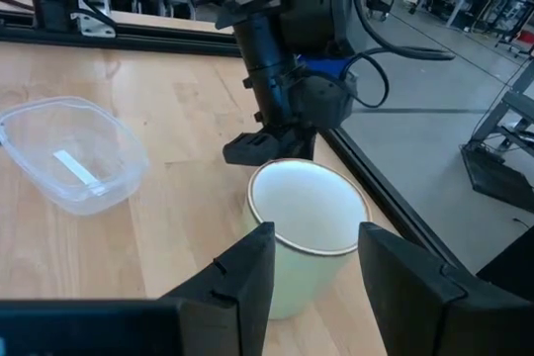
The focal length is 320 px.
### If the gripper were directly over the white mug but should be over the white strip, which way should it shift to correct the error, right or left?
left

### If I nudge the white strip horizontally to decrease its separation from the gripper, does it move right or left?
right

